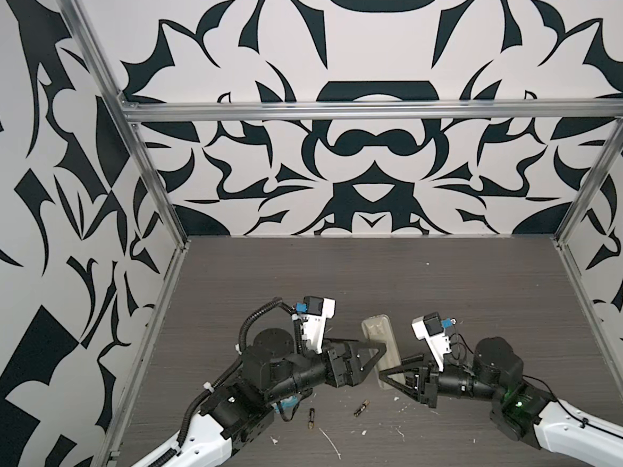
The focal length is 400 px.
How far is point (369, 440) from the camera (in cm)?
85.5
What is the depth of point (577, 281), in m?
1.193
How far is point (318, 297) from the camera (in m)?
0.657
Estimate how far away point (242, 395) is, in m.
0.585
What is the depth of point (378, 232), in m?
1.266
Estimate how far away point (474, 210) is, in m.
1.210
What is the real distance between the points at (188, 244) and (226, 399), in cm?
79.1
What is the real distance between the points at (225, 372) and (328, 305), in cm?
18.9
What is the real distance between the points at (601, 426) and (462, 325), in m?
0.515
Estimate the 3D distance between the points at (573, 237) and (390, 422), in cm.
82.1
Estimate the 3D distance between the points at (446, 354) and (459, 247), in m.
0.610
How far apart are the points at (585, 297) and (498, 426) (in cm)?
71.3
